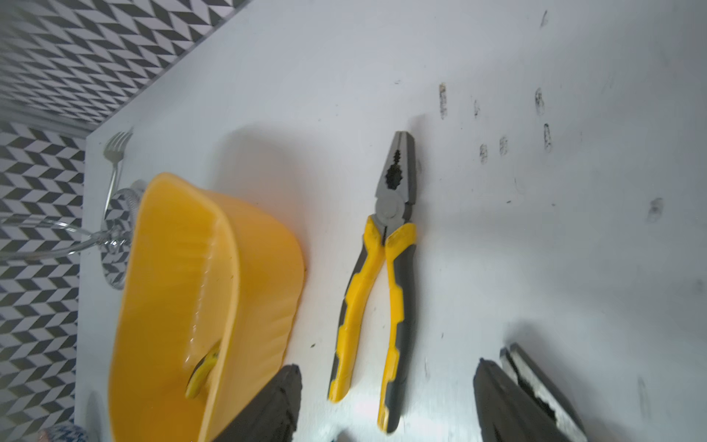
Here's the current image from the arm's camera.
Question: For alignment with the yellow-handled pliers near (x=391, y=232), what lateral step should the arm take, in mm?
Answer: right by 12 mm

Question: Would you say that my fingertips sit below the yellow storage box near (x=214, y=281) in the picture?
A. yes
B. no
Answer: A

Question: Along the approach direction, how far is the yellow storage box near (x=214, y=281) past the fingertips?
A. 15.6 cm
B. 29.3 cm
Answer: A

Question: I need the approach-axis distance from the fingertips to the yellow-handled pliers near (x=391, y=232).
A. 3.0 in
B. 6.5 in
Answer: A

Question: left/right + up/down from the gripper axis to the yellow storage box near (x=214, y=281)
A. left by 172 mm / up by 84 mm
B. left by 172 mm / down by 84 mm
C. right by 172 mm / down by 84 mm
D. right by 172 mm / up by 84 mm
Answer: B

